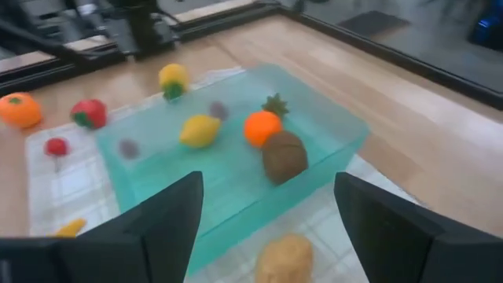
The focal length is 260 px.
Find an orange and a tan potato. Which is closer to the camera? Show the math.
Orange: pixel (262, 123), depth ≈ 33.2 cm
Tan potato: pixel (285, 258), depth ≈ 21.5 cm
Comparison: 21.5 < 33.2
Closer: tan potato
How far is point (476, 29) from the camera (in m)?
2.163
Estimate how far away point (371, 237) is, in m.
0.085
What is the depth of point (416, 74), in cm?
46.2
